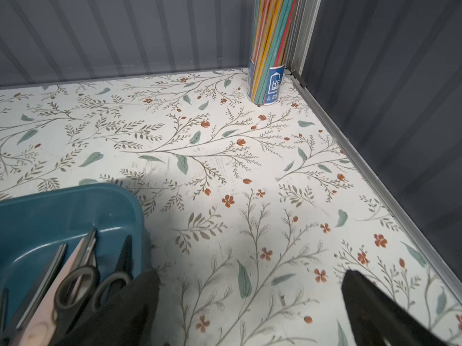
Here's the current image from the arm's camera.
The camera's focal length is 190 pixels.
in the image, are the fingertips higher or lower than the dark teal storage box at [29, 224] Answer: Lower
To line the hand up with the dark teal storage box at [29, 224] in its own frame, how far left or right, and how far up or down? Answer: 21.8 cm left, 4.1 cm down
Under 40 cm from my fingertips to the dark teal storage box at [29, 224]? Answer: Yes
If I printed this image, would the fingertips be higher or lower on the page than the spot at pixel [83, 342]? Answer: Higher
